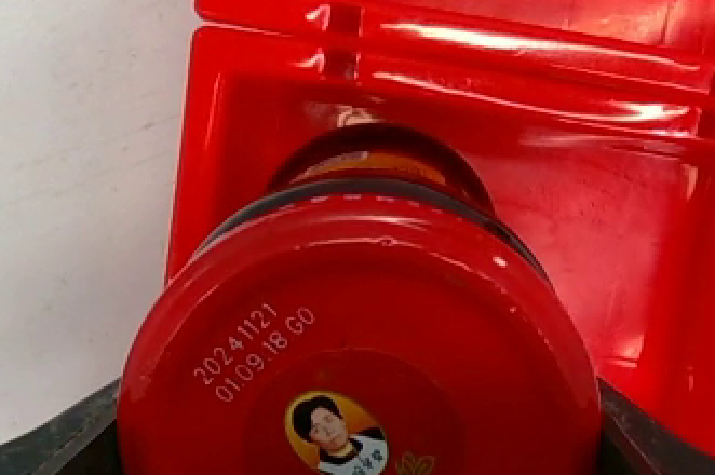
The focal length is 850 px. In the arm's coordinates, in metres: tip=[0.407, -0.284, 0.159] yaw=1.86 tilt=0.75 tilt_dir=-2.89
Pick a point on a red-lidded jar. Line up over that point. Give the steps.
Red-lidded jar: pixel (359, 415)
Going straight down, the gripper lands at: (368, 390)
Gap right in the image ≈ -0.001 m
Gap up in the image ≈ 0.004 m
Image right, in the arm's axes = (cos(yaw), sin(yaw)) = (cos(1.86), sin(1.86)) = (-0.285, 0.958)
Image up, in the arm's axes = (-sin(yaw), cos(yaw)) = (-0.958, -0.285)
Move = gap right * image right + gap up * image up = -0.001 * (-0.285, 0.958) + 0.004 * (-0.958, -0.285) = (-0.004, -0.002) m
Target = tip + move = (0.407, -0.284) + (-0.004, -0.002) = (0.403, -0.286) m
Length of the move = sqrt((-0.004)^2 + (-0.002)^2) = 0.004 m
Already lined up (within 0.02 m)? 0.004 < 0.02, so yes
